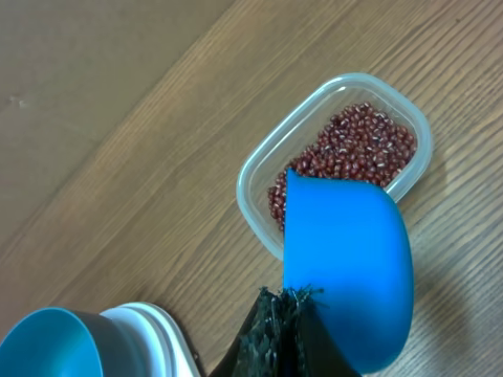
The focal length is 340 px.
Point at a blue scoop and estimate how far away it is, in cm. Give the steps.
Position in the image: (346, 236)
Endpoints: (284, 272), (412, 272)
Size in pixels = 412 − 284 = 128 px
Physical size ≈ 4.4 cm
Depth = focal length × physical size / size in pixels = 340 × 4.4 / 128 = 11.7 cm
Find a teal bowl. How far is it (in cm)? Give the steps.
Position in the image: (64, 341)
Endpoints: (2, 342), (131, 342)
Size in pixels = 131 − 2 = 129 px
Physical size ≈ 12.4 cm
Depth = focal length × physical size / size in pixels = 340 × 12.4 / 129 = 32.7 cm
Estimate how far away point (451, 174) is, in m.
0.297
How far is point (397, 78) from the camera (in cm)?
34.4
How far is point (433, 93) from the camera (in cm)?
32.3
